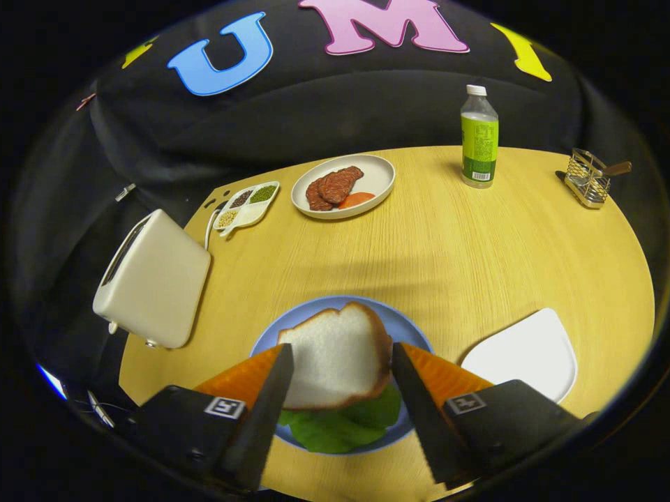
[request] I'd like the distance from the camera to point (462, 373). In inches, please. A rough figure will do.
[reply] 4 in
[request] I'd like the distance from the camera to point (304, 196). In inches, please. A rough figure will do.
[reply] 18 in
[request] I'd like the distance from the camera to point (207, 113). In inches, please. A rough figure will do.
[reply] 19 in
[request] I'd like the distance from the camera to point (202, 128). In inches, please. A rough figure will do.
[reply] 20 in
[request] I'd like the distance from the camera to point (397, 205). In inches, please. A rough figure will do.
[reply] 15 in
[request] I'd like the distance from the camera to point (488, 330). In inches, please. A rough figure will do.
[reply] 8 in
